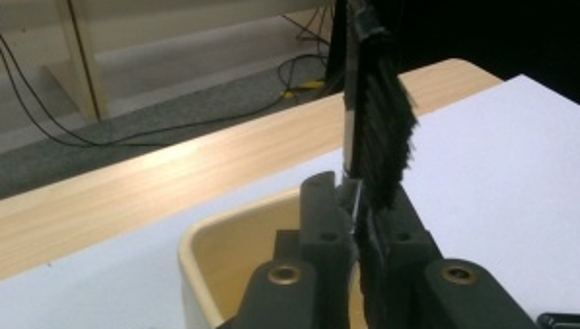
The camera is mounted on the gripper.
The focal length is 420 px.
lens-to-spot at pixel (x=250, y=265) distance: 22 cm
spatial distance the cup at (x=215, y=248) to the spot at pixel (x=45, y=32): 126 cm
the cup at (x=215, y=248) distance to camera: 19 cm
